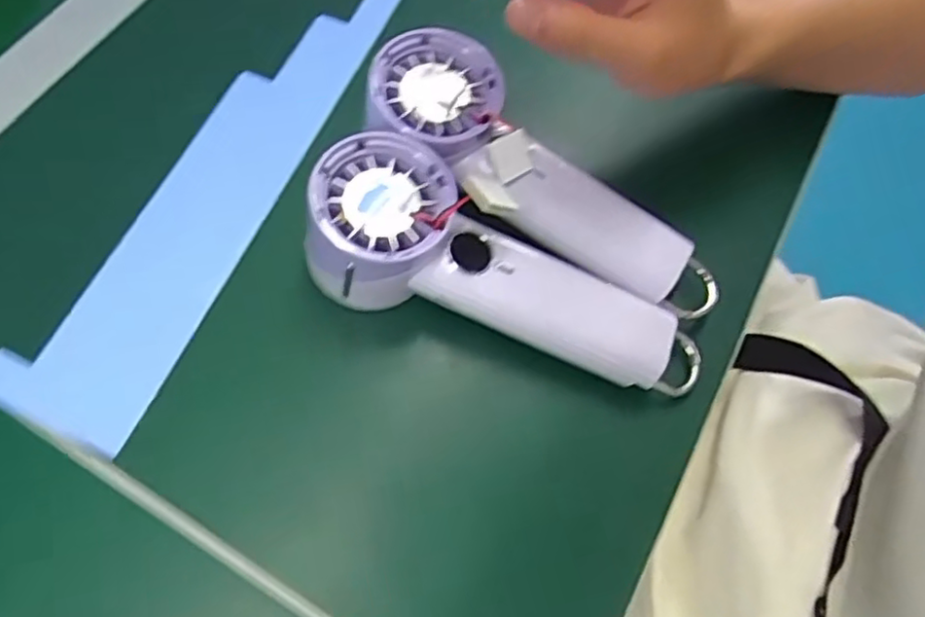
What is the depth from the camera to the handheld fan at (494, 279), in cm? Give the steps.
Opposite edges: (303, 239), (697, 352)
True size across the view ≈ 18.6 cm
Apparent size = √((697 − 303)² + (352 − 239)²) = 410 px
Focal length ≈ 660 px
Depth = focal length × true size ÷ apparent size = 660 × 18.6 ÷ 410 = 29.9 cm
